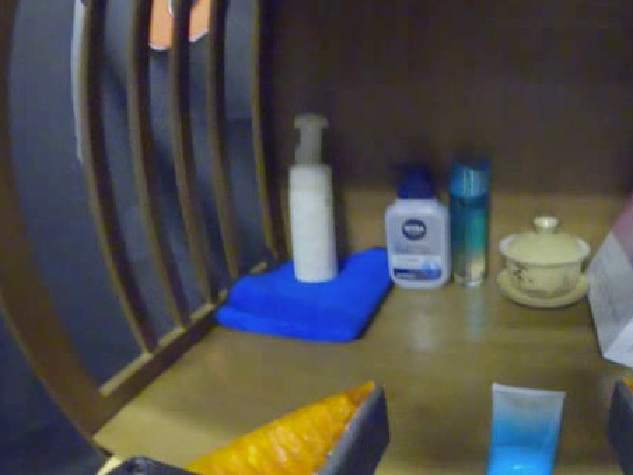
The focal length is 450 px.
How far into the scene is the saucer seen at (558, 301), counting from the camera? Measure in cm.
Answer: 34.7 centimeters.
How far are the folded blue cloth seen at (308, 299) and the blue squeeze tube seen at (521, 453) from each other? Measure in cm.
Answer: 25.2 centimeters.
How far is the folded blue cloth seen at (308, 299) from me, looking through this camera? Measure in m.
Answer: 0.403 meters.
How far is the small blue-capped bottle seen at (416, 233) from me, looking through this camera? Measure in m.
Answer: 0.416 meters.
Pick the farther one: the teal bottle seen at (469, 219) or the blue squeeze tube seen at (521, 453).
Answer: The teal bottle.
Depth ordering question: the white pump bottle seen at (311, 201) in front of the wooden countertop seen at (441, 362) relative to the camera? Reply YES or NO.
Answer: NO.
